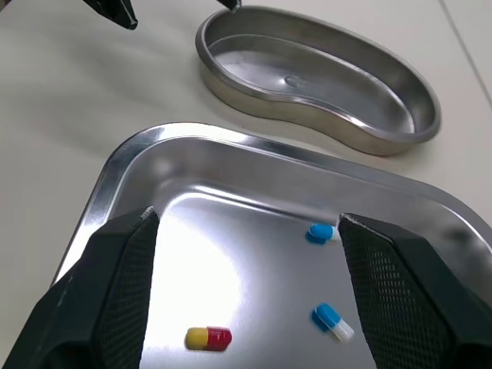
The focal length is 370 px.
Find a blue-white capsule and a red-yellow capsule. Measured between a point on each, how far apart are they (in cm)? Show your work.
Blue-white capsule: pixel (331, 318), depth ≈ 17.4 cm
Red-yellow capsule: pixel (207, 338), depth ≈ 15.3 cm
Difference across the image ≈ 5.8 cm
Depth difference = 17.4 − 15.3 = 2.1 cm
Straight-line distance = √(difference across the image² + depth difference²) = √(5.8² + 2.1²) = 6.2 cm
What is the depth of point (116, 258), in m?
0.069
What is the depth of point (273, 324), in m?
0.170
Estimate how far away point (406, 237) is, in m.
0.077
